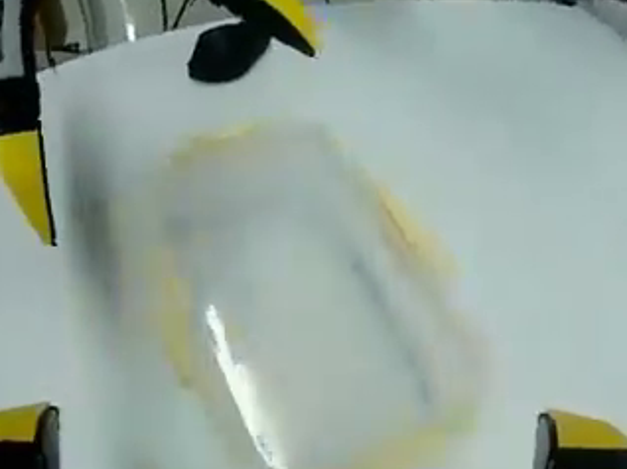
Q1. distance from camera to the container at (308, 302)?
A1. 24.7 cm, roughly.

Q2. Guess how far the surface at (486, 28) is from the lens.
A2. Around 51.8 cm.

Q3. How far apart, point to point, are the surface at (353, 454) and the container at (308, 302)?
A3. Roughly 9.4 cm.

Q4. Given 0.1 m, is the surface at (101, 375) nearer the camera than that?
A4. No.

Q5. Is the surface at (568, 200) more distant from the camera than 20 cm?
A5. Yes.

